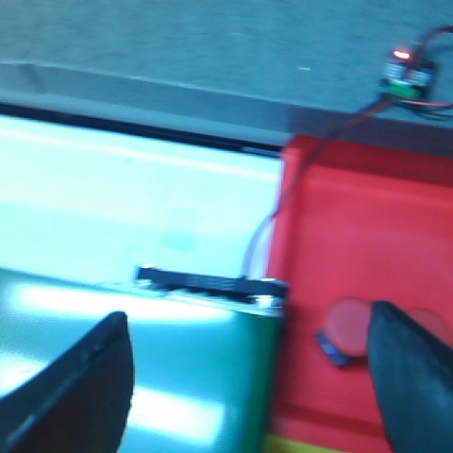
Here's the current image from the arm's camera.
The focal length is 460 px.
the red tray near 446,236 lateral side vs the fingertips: right
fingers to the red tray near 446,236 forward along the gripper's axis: 27.5 centimeters
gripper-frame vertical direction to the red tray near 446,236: down
